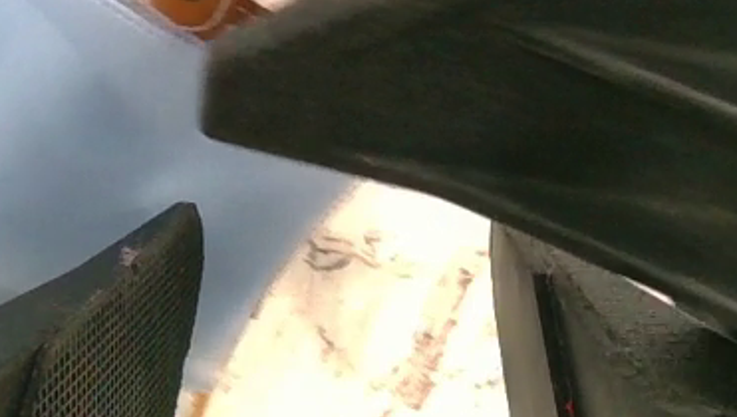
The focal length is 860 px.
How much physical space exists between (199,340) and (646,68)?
0.380ft

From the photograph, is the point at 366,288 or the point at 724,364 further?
the point at 366,288

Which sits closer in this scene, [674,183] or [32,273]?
[674,183]

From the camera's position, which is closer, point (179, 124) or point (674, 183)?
point (674, 183)

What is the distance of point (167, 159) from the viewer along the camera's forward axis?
0.15 m

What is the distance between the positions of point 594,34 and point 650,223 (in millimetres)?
23

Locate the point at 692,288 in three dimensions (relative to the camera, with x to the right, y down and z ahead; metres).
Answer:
(0.033, 0.008, 0.088)

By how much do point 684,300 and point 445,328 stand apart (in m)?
0.15

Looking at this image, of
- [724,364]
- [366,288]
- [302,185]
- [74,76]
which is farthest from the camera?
[366,288]

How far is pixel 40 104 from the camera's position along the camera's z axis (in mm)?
139

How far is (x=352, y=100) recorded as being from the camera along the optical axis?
0.09m

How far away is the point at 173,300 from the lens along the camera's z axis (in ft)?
0.43

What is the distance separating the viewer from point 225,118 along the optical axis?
3.55 inches

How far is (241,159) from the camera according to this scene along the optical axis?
162 mm

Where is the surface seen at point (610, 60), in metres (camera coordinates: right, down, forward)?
(0.022, -0.013, 0.076)

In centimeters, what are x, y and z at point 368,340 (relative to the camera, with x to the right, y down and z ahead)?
(0.0, 3.2, 21.7)

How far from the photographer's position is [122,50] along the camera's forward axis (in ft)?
0.47

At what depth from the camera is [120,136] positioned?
5.81 inches

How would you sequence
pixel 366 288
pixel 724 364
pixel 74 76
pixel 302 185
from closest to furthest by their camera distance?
pixel 724 364 → pixel 74 76 → pixel 302 185 → pixel 366 288

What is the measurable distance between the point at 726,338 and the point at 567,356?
0.64 inches

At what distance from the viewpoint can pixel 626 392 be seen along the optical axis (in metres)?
0.07

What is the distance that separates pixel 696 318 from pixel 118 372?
0.213ft

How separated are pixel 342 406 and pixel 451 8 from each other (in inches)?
6.00
